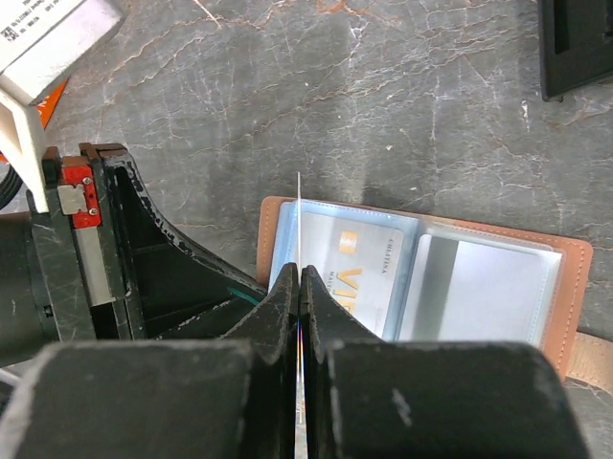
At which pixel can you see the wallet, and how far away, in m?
(570, 287), 0.172 m

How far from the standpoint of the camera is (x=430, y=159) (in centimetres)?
19.4

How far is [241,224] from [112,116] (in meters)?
0.14

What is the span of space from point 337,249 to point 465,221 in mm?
66

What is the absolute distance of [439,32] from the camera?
191 millimetres

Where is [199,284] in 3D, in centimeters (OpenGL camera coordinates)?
(-4.9, -2.5, -17.4)

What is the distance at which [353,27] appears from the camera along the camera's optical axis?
20.8cm

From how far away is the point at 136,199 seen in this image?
142 mm

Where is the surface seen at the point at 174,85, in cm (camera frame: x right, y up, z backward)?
(-9.0, 10.1, -25.8)

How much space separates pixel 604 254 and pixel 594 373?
54 mm

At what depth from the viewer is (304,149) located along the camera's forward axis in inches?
8.72

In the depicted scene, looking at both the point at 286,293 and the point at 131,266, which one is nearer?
the point at 286,293

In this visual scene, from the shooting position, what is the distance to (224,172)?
24.4cm

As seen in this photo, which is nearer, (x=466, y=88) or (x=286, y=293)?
(x=286, y=293)

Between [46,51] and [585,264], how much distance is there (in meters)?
0.23

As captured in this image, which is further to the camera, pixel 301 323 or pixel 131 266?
pixel 131 266

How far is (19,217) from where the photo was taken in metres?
0.14

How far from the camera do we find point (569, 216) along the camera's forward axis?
171 millimetres
